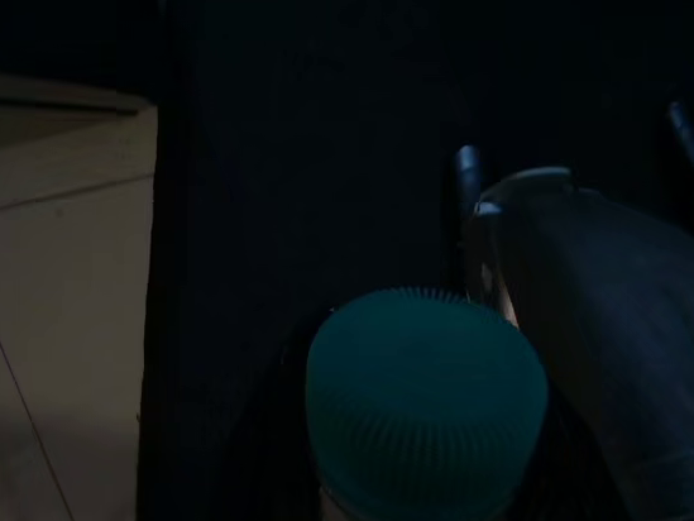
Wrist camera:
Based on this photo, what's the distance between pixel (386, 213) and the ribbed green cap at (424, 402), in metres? 0.559
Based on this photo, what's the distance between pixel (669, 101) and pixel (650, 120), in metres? 0.028
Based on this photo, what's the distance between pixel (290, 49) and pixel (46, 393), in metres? 0.649
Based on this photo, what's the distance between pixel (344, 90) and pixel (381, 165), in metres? 0.098
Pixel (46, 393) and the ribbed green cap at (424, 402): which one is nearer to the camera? ribbed green cap at (424, 402)
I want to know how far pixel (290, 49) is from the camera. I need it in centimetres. 60.1
